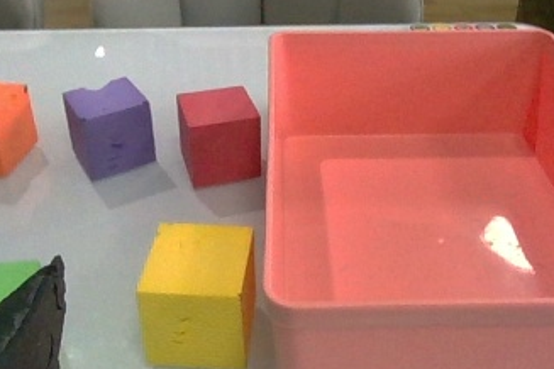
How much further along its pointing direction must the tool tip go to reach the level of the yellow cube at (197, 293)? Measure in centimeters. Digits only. 20.1
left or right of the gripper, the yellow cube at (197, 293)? left
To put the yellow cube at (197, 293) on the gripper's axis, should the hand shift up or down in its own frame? down
